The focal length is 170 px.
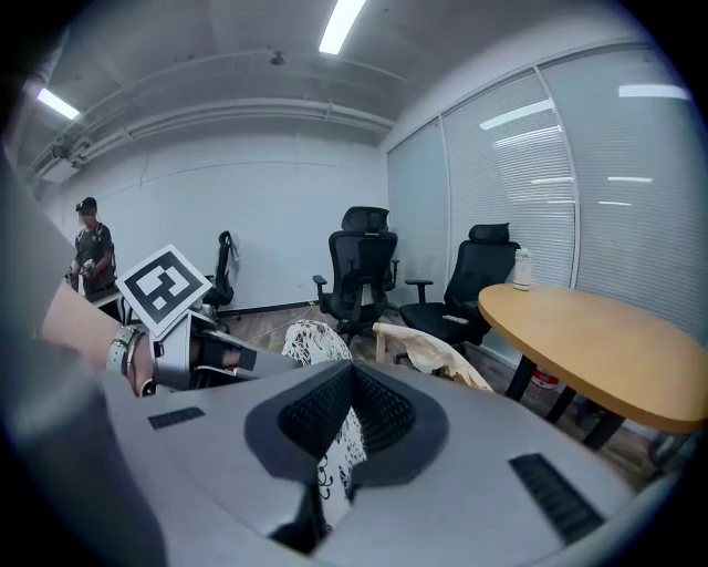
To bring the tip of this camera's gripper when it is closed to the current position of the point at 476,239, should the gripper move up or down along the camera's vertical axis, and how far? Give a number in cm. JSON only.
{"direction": "up", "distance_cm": 36.7}

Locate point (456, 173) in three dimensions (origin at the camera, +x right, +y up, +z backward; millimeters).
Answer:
(947, 1001, -1269)

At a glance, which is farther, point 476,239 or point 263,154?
point 263,154

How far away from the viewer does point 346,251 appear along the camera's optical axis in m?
1.055

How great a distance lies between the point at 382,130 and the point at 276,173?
1.674 meters

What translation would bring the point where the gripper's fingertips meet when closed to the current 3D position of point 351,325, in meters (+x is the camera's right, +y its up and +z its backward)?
(-0.023, -0.277, -1.089)

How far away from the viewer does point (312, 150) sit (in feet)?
6.679

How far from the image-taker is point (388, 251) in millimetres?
1167

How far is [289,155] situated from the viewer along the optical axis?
1945mm

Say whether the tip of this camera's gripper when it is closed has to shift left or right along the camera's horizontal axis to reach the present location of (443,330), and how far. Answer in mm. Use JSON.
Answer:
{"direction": "right", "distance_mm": 486}

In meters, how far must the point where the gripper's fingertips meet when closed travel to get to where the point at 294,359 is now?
0.092

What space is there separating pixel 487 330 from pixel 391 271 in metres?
1.427

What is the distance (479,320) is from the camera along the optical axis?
0.883 metres

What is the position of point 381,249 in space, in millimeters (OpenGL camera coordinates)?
(177, 208, -1128)

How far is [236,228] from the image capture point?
1891 millimetres

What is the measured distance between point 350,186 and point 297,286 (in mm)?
1669

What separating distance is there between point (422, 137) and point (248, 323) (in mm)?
3074

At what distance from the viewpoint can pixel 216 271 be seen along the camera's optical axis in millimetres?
1558

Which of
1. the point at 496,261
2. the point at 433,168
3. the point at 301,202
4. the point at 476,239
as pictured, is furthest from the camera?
the point at 301,202

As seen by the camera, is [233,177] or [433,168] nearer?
[433,168]

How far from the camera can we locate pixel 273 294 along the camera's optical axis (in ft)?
7.265

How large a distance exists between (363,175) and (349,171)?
0.770 ft

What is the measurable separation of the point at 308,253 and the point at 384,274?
1.406 metres

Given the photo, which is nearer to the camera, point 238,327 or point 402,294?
point 238,327

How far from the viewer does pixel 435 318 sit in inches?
39.41

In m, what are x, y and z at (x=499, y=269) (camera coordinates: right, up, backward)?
(0.952, 0.068, -0.901)

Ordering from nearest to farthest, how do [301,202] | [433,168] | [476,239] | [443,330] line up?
[443,330]
[476,239]
[433,168]
[301,202]
